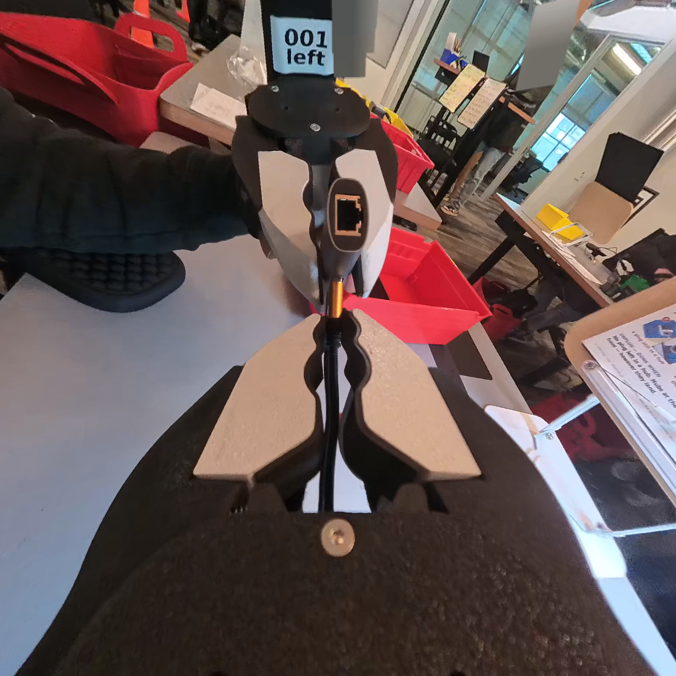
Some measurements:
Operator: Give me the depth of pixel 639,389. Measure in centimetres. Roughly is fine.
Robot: 33
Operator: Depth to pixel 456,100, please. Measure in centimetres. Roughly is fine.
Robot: 243
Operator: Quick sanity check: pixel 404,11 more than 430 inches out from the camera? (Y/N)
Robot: N
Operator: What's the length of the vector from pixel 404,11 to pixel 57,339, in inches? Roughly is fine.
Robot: 272
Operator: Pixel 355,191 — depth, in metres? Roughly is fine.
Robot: 0.11
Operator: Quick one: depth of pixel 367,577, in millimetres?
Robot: 45
